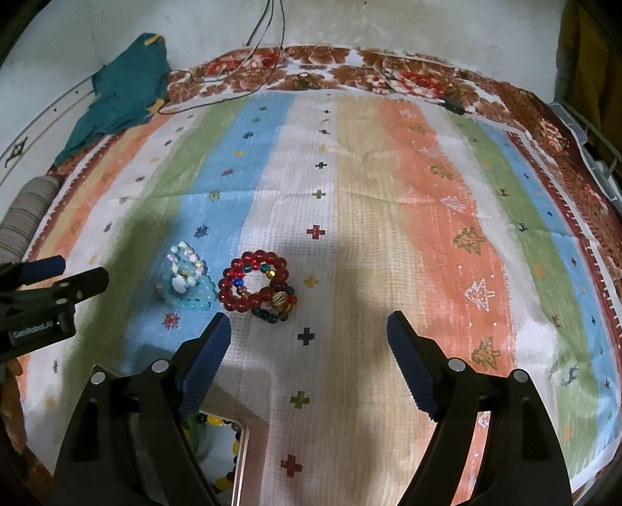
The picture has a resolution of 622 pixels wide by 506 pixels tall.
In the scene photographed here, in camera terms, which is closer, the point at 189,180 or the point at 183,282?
the point at 183,282

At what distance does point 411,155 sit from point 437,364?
0.367 meters

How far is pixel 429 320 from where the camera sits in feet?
0.685

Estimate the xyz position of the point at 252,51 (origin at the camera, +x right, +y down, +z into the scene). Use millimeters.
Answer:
(-219, -745, 655)

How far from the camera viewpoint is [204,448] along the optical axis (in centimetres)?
14.2

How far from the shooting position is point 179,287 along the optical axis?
0.771ft

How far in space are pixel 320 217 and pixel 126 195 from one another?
0.341 m

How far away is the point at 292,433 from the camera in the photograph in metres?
0.154

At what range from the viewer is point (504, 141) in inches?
17.14

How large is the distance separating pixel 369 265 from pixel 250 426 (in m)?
0.190

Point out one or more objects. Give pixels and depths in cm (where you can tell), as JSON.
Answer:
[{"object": "tray", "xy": [244, 445], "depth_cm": 10.9}, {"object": "red beads", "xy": [256, 284], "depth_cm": 23.6}, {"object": "teal garment", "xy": [123, 91]}, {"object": "pale beads", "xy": [189, 280], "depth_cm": 23.5}]

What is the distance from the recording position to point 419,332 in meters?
0.203

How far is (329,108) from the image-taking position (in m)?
0.463

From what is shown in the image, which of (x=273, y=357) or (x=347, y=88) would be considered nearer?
(x=273, y=357)

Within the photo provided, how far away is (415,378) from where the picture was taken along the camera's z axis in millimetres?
77

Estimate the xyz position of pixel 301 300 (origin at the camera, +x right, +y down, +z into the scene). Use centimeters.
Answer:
(-0.9, 4.4, 22.5)

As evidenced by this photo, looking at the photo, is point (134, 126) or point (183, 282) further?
point (134, 126)

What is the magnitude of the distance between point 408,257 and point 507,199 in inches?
10.32
